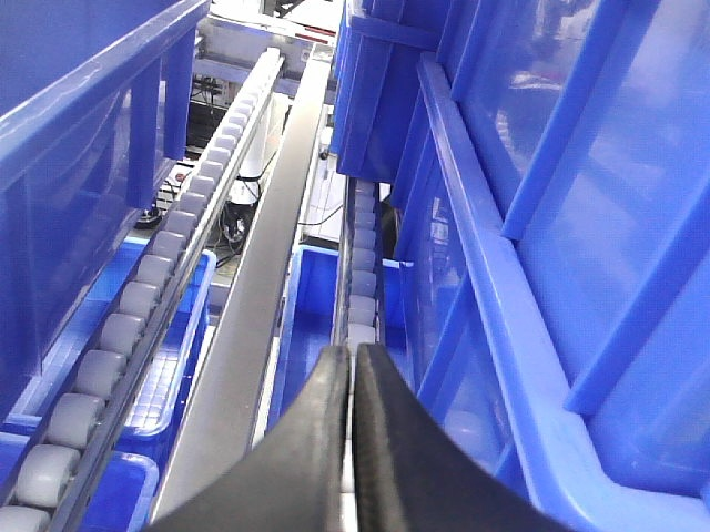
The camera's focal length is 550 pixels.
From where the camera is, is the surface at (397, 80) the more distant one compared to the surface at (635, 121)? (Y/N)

Y

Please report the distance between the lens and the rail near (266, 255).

44.5 centimeters

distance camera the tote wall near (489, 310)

21.7 centimeters

